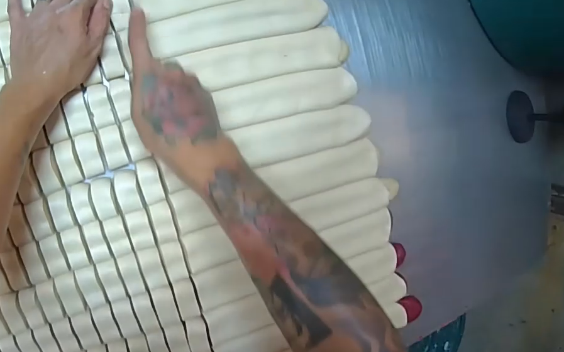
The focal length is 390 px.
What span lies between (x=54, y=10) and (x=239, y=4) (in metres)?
0.220

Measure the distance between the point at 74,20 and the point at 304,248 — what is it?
0.315 meters

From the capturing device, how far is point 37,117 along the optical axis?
0.301 meters

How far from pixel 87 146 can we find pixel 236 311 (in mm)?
280

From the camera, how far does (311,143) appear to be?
19.43 inches

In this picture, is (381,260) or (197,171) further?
(381,260)

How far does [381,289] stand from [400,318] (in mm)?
75

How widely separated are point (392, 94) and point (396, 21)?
0.398 ft

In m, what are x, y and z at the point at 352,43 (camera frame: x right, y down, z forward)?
(0.110, -0.196, 0.544)

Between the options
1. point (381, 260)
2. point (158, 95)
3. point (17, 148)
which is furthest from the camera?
point (381, 260)

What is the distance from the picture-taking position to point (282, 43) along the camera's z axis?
47.2cm

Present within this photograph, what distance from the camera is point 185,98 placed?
354 mm

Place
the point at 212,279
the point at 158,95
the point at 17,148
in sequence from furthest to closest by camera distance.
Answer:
the point at 212,279
the point at 158,95
the point at 17,148

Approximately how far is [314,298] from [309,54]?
0.319m

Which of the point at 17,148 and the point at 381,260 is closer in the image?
the point at 17,148

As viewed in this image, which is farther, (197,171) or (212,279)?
(212,279)

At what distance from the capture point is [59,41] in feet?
1.056

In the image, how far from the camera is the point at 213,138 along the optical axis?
0.345 metres

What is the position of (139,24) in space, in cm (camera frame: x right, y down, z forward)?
(-14.1, -16.7, 37.1)

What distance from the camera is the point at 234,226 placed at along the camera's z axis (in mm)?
322

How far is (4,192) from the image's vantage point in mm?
259

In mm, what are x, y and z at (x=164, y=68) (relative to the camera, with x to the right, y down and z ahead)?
(-110, -108, 357)

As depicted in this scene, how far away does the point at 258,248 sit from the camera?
12.35 inches
